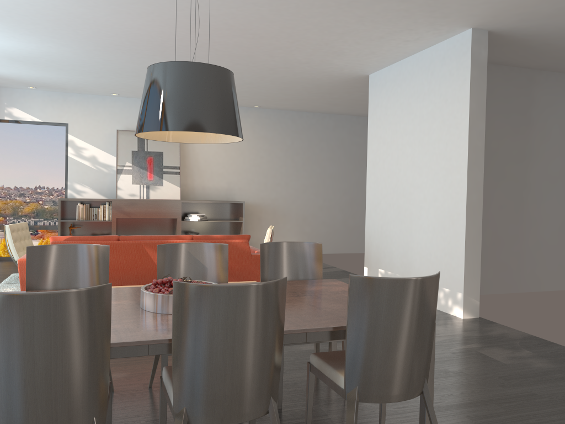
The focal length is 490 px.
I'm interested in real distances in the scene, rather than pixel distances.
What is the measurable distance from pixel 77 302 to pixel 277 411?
3.15ft

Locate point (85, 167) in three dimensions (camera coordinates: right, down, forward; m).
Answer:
(-3.77, -0.77, 9.38)

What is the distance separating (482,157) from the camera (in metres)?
5.36

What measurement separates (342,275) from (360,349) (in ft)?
19.7

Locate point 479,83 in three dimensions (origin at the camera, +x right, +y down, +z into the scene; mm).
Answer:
(2144, -1354, 5317)

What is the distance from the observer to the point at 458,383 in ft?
11.4

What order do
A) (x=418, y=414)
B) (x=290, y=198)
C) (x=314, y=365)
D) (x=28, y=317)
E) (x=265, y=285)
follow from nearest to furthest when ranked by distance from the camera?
(x=28, y=317) < (x=265, y=285) < (x=314, y=365) < (x=418, y=414) < (x=290, y=198)

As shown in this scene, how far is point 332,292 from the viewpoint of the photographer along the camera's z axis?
303 centimetres

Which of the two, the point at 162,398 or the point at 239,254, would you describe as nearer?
the point at 162,398

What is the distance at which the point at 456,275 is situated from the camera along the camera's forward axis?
5.46m

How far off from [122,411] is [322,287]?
142cm

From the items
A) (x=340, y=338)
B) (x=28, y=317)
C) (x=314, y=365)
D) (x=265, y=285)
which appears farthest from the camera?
(x=314, y=365)

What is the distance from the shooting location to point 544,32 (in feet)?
17.6

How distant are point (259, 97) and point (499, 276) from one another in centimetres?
525

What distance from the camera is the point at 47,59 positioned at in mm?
6894

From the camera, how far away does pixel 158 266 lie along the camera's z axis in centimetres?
319

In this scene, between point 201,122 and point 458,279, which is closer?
point 201,122

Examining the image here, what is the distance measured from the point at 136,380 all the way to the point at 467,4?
434 cm

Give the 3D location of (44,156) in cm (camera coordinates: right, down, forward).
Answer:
(-448, -96, 921)

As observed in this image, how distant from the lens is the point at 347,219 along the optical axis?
36.8 feet

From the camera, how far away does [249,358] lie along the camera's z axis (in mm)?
1935

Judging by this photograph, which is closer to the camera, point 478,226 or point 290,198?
point 478,226

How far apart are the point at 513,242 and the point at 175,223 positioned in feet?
19.1
